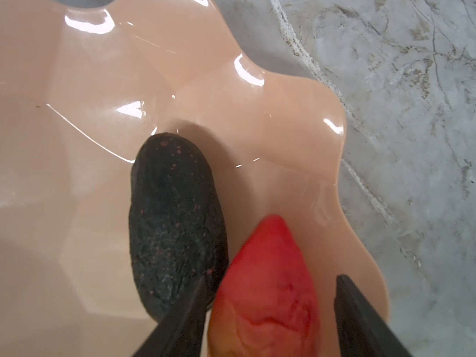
For the glossy red pointed fruit near (268, 295) versus the near-black avocado near (175, 229) in the camera frame, the vertical direction is down.
The glossy red pointed fruit near (268, 295), compared to the near-black avocado near (175, 229), appears on the right side in the image.
